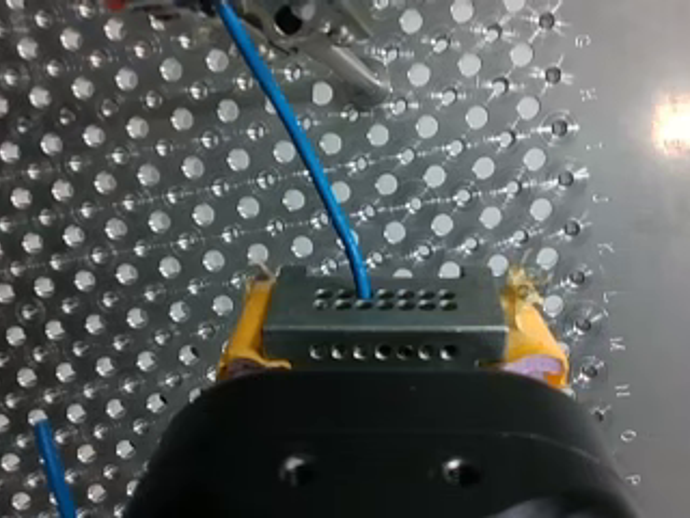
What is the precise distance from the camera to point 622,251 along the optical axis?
25.5 centimetres

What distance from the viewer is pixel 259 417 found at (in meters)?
0.079

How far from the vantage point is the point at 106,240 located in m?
0.292

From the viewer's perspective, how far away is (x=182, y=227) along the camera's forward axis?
0.937 ft

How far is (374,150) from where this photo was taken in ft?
0.870

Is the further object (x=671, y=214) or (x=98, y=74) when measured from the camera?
(x=98, y=74)

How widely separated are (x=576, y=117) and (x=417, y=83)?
64mm

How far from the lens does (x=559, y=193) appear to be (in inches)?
10.05

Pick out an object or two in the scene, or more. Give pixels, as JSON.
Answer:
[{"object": "clip post", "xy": [333, 48]}, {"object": "dark connector", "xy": [380, 311]}, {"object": "blue cable", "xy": [298, 141]}]

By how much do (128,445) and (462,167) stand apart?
0.662ft

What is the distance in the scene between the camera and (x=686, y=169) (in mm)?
246

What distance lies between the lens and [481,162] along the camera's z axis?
258mm

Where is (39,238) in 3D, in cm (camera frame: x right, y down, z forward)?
(-13.7, -0.9, 30.0)

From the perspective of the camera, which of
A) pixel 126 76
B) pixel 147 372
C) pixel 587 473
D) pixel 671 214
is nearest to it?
pixel 587 473

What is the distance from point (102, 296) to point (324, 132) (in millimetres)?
125

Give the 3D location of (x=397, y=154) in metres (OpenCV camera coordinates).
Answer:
(0.022, -0.043, 0.264)

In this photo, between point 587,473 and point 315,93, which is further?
point 315,93

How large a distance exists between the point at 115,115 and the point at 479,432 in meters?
0.249
